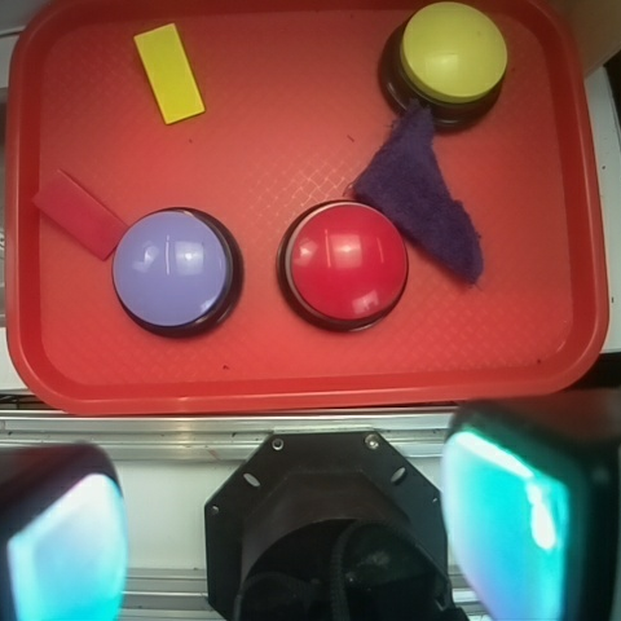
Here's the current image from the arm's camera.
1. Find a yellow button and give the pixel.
column 453, row 53
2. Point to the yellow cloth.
There isn't a yellow cloth in this view.
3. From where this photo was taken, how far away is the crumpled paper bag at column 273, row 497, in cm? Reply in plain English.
I don't see the crumpled paper bag anywhere in the frame.
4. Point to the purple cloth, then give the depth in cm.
column 422, row 201, 28.0 centimeters
